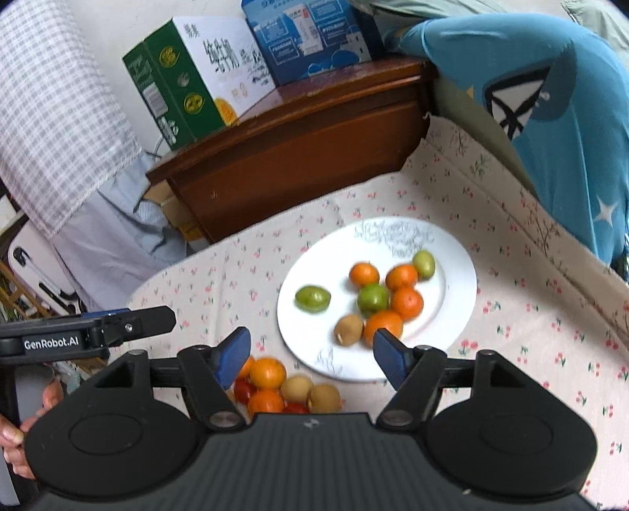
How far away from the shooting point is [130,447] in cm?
4.1

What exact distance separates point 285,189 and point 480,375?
44.1 centimetres

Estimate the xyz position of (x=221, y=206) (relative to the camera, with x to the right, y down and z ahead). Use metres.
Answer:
(-0.157, -0.102, 0.495)

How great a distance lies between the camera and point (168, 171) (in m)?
0.43

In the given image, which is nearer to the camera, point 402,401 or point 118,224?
point 402,401

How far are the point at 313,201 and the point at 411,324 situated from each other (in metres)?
0.27

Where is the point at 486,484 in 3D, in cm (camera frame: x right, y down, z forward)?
(3.0, 3.8, 3.2)

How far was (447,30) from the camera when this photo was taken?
22.4 centimetres

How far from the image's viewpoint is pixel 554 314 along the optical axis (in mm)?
188

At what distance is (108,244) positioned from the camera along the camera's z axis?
590 millimetres

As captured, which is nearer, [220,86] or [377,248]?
[377,248]

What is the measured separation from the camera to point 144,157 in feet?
2.23

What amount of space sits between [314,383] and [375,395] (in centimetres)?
5.7

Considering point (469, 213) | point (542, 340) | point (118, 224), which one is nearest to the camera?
point (542, 340)

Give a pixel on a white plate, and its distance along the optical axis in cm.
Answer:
[455,299], 23.9 cm

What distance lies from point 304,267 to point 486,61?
0.30m

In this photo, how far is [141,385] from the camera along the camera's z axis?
2.53 inches

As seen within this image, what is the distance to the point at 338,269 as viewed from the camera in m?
0.33
